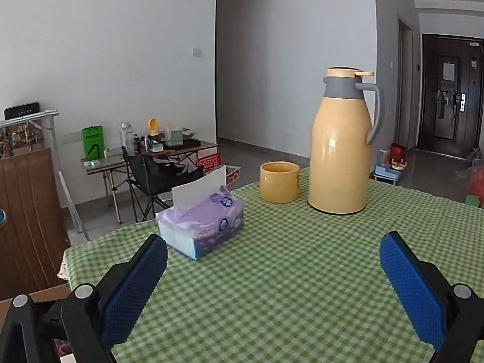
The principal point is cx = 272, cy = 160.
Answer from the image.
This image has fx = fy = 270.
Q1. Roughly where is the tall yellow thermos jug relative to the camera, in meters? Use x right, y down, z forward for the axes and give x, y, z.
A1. (0.143, -0.033, 0.511)

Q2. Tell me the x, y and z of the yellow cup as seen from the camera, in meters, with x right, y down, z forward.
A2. (0.018, 0.046, 0.595)

